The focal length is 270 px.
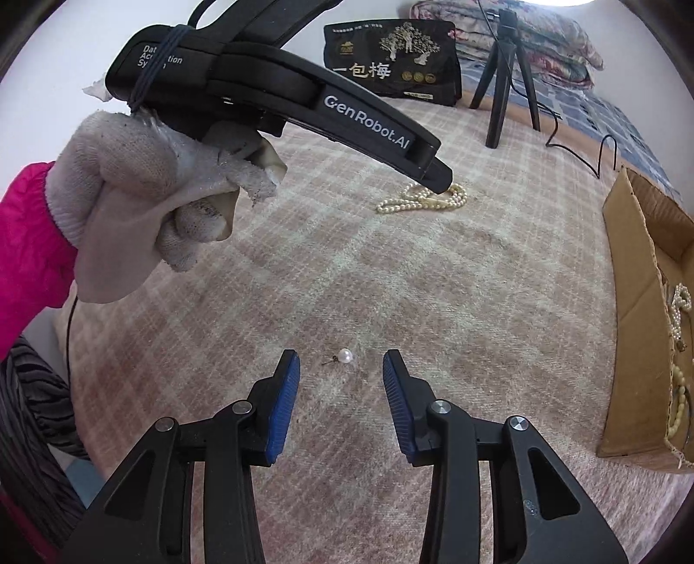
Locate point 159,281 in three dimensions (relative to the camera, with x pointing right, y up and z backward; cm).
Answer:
(-17.7, 0.7, -21.7)

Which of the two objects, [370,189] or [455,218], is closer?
[455,218]

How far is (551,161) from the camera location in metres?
0.23

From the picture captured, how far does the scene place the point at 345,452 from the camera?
0.404 ft

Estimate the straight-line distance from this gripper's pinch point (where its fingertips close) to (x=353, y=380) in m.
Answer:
0.02

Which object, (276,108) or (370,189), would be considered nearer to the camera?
(276,108)

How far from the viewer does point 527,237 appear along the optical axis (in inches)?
6.84

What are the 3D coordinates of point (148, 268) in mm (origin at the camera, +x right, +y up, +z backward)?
(-100, 10, -112)

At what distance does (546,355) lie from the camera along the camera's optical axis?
0.413ft

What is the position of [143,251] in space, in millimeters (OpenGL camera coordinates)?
(-94, 17, -101)

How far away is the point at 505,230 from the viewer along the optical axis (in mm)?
180

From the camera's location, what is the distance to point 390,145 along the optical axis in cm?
8.1

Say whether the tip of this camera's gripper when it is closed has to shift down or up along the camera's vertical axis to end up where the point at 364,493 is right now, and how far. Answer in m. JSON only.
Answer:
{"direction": "down", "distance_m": 0.070}

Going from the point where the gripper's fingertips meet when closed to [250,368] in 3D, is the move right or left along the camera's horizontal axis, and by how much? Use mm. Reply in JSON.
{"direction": "left", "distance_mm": 59}

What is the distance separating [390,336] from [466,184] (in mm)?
164

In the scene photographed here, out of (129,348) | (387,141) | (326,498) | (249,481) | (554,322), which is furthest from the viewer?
(129,348)

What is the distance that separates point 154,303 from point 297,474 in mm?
193

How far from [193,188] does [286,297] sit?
0.10m

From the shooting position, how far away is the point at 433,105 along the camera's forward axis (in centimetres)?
32.6

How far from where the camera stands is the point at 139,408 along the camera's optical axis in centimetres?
15.2

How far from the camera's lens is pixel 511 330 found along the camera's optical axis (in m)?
0.14

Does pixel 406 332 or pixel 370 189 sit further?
pixel 370 189

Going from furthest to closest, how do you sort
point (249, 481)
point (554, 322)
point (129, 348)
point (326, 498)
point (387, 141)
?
1. point (129, 348)
2. point (554, 322)
3. point (326, 498)
4. point (387, 141)
5. point (249, 481)

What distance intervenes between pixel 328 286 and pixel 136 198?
5.11 inches

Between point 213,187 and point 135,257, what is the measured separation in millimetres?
53

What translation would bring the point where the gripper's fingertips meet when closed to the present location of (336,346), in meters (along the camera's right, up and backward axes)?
(-0.004, 0.002, -0.027)

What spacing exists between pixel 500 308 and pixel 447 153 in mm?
186
